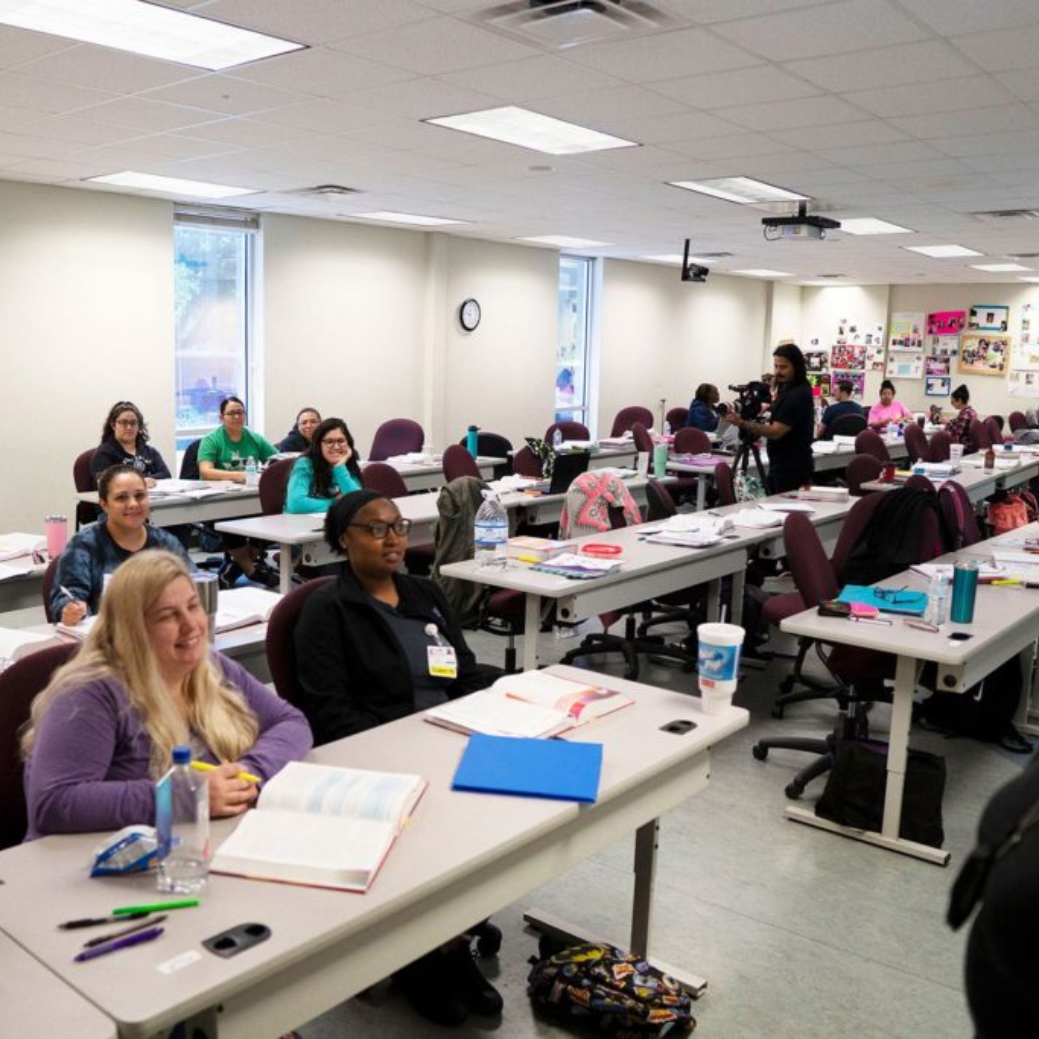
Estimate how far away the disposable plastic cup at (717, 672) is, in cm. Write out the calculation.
Edges: (719, 622), (719, 711)
Actual span across the view ≈ 22.2 cm
Span in the image = 711 − 622 = 89 px
Focal length ≈ 1050 px
Distance = focal length × actual span / span in the image = 1050 × 22.2 / 89 = 261.9 cm
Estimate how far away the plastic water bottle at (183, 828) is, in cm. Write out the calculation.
Edges: (183, 744), (182, 894)
Actual span across the view ≈ 25.3 cm
Span in the image = √((183 − 182)² + (894 − 744)²) = 150 px
Distance = focal length × actual span / span in the image = 1050 × 25.3 / 150 = 177.1 cm
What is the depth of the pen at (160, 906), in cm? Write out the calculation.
Edges: (111, 914), (200, 900)
Actual span across the view ≈ 14.1 cm
Span in the image = √((200 − 111)² + (914 − 900)²) = 90 px
Distance = focal length × actual span / span in the image = 1050 × 14.1 / 90 = 164.5 cm
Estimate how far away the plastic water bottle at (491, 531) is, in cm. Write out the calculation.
Edges: (491, 490), (491, 563)
Actual span across the view ≈ 31.7 cm
Span in the image = 563 − 490 = 73 px
Distance = focal length × actual span / span in the image = 1050 × 31.7 / 73 = 456.0 cm
